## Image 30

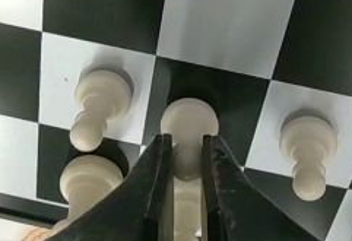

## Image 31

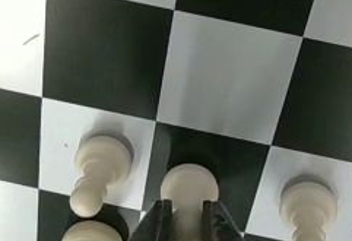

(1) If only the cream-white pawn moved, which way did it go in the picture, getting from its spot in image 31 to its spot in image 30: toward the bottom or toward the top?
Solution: Toward the top.
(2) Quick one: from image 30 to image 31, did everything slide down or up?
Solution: Down.
